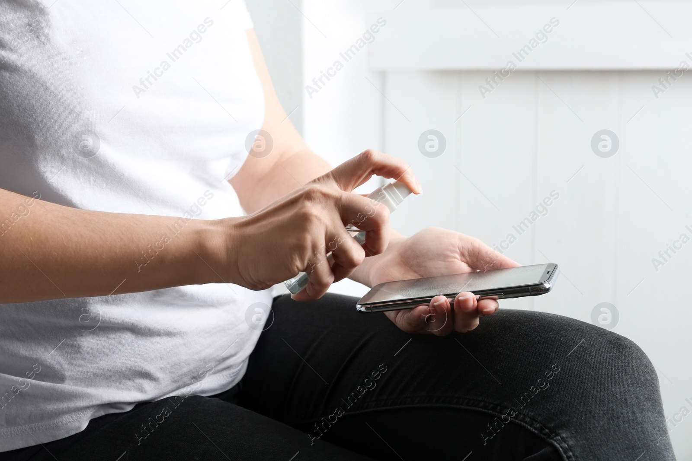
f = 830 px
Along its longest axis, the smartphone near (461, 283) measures 0.14 m.
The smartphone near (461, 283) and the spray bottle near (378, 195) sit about 0.10 m from each other.
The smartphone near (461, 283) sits 0.61 m from the camera.
